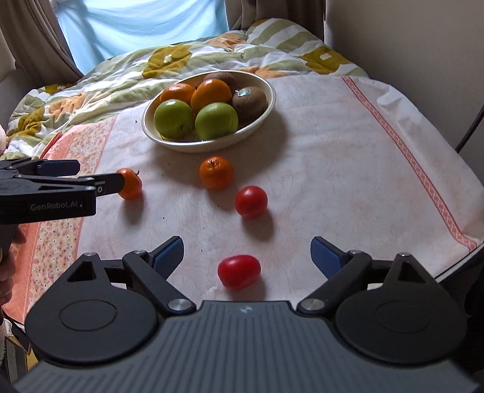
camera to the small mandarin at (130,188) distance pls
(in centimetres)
23.9

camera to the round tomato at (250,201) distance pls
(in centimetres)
21.2

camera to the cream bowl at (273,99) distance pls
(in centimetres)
29.4

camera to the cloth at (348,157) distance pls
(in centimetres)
26.5

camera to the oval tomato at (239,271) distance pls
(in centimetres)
17.4

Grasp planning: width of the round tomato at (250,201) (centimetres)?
3.2

